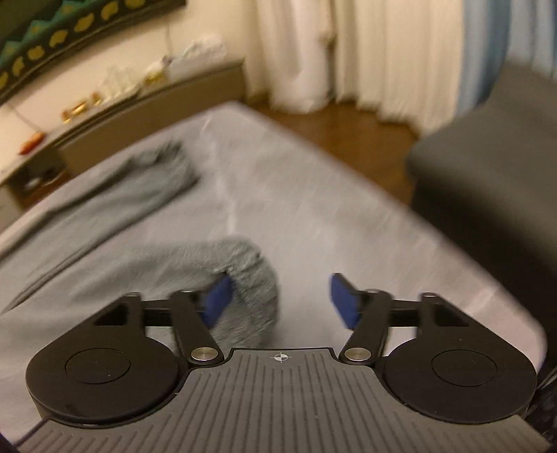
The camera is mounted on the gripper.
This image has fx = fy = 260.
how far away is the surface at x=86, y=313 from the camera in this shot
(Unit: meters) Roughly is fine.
It's roughly 0.16 meters from the lens.
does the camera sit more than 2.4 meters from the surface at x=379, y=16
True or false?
False
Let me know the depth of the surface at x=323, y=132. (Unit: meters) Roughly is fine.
Its depth is about 1.44 meters.
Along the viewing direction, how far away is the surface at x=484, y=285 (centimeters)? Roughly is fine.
16 centimeters or so.
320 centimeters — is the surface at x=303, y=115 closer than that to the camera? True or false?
True
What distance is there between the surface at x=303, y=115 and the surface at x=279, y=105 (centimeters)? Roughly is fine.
Around 19 centimeters.
